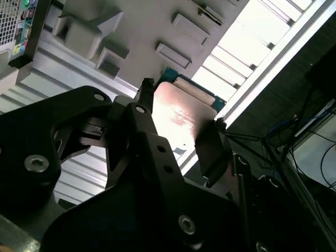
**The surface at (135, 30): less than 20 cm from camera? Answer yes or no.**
No

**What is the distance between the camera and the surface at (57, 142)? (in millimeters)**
Around 85 mm

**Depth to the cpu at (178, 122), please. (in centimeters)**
Around 14.9 cm

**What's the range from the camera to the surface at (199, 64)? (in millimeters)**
Around 367 mm

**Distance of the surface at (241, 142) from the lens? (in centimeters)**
Around 141.3 cm

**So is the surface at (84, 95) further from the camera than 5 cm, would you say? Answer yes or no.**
Yes

